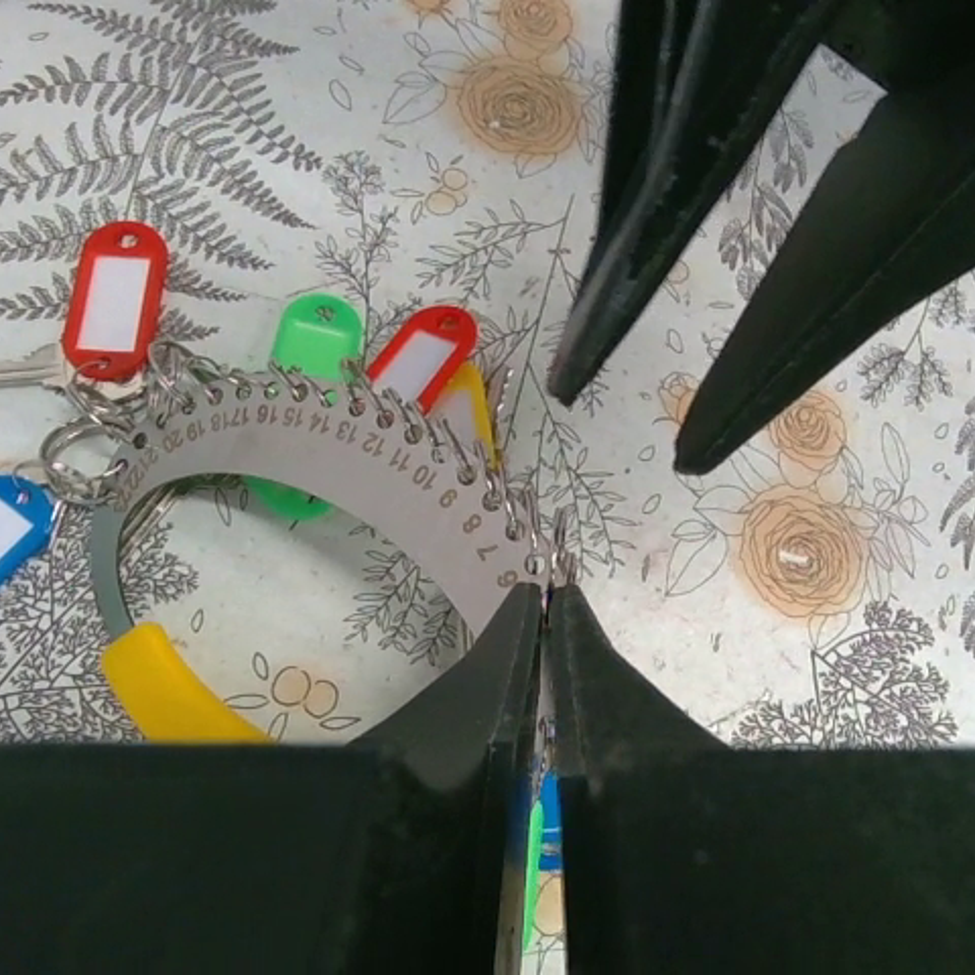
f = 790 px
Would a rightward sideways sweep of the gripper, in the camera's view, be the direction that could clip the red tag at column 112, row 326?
No.

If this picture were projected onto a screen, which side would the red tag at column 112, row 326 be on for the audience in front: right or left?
Left.

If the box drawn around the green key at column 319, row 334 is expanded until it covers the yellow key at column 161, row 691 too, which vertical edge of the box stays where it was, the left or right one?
Right.

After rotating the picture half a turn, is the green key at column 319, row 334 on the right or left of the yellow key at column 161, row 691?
Left.

